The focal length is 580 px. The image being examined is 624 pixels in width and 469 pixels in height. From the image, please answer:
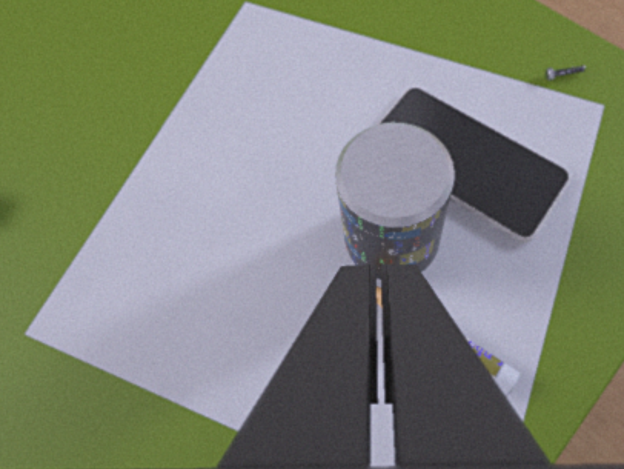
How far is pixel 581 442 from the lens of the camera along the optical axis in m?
0.983

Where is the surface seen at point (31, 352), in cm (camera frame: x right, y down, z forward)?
(-20.1, 8.4, 45.2)

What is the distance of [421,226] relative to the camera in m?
0.351

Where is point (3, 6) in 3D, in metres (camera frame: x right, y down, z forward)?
(-0.308, -0.230, 0.599)

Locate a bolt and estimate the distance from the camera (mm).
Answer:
(558,73), 489 mm

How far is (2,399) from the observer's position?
0.442m

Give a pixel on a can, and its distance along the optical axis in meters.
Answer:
(394, 196), 0.347 meters

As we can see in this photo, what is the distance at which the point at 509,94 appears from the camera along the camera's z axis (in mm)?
494

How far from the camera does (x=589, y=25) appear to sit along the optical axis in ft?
4.333

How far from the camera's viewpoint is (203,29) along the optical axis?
56.0cm

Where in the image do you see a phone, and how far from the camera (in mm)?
(487, 166), 460 mm

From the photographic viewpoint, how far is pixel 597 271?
42.5cm

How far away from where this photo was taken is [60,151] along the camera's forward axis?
1.708ft
